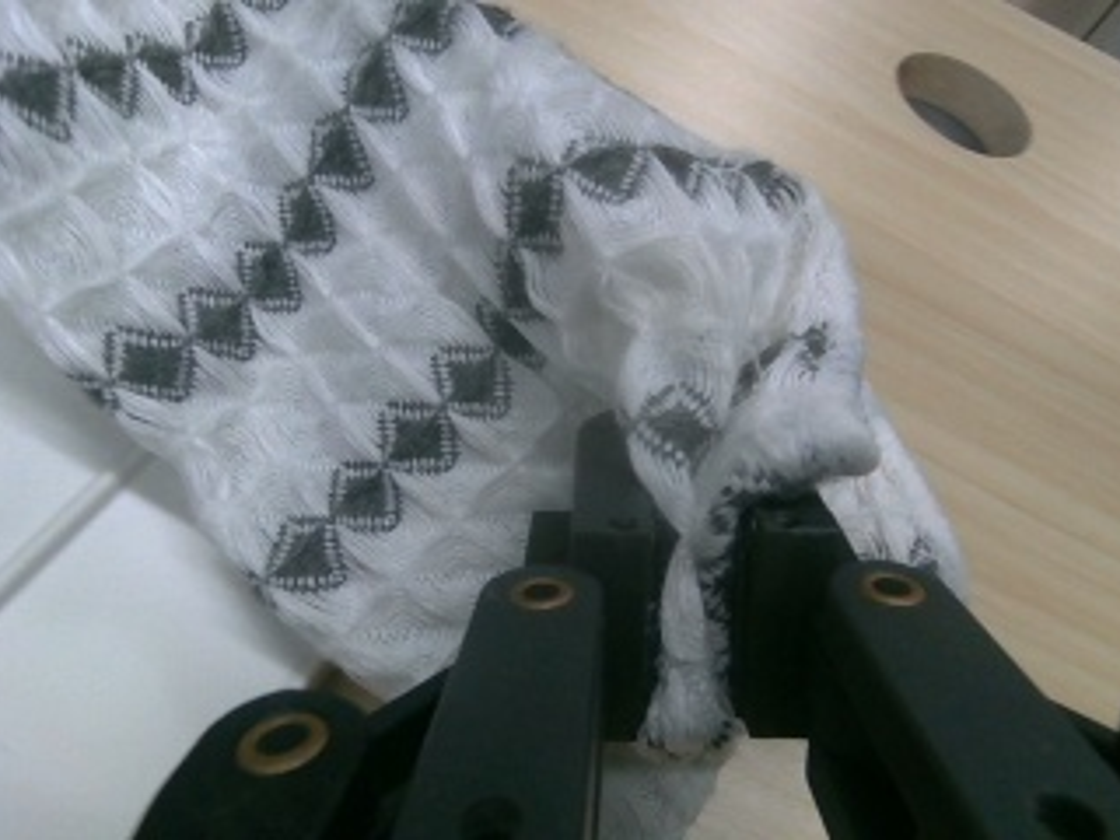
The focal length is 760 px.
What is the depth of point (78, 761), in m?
0.093
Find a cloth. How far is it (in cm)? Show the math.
Position in the image: (362, 246)
Opposite edges: (190, 494), (635, 100)
Apparent size = √((635 - 190)² + (494 - 100)²) = 594 px
Real size ≈ 7.1 cm
Distance from the camera = focal length × real size / apparent size = 760 × 7.1 / 594 = 9.1 cm
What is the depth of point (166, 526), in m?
0.099
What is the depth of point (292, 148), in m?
0.098
